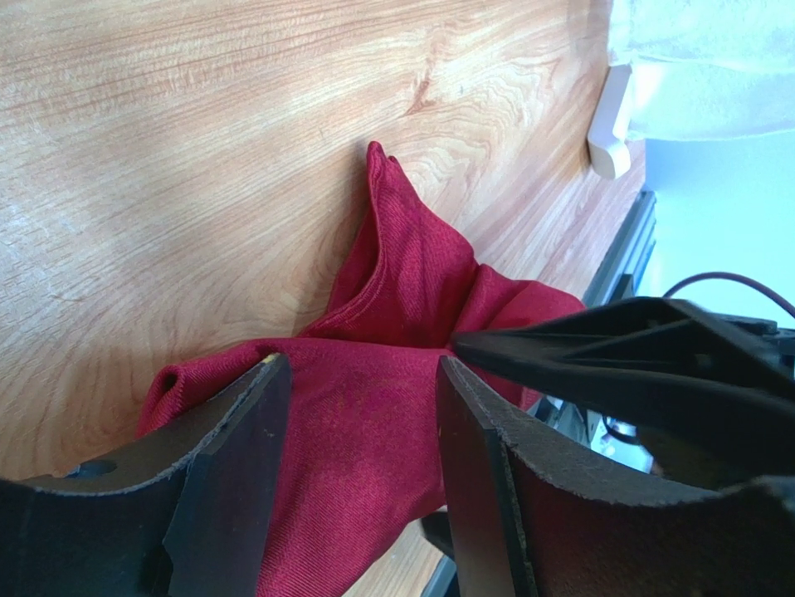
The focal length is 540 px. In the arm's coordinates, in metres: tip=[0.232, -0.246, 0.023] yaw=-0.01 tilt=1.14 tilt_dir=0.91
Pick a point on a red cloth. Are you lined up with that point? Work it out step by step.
Red cloth: at (413, 293)
Spot straight below the gripper: (309, 364)
Error right in the picture ≈ 0.054 m
Error up in the picture ≈ 0.020 m
Picture right, in the arm's axes = (cos(yaw), sin(yaw)) = (cos(-0.01), sin(-0.01)) = (1.000, -0.010)
Picture up, in the arm's axes = (-sin(yaw), cos(yaw)) = (0.010, 1.000)
Move = error right × picture right + error up × picture up = 0.054 × (1.000, -0.010) + 0.020 × (0.010, 1.000) = (0.054, 0.019) m
New position = tip + move = (0.232, -0.246) + (0.054, 0.019) = (0.286, -0.227) m
Distance to move = √(0.054² + 0.019²) = 0.057 m
Lined up (within 0.02 m)? 0.057 ≥ 0.02, so no
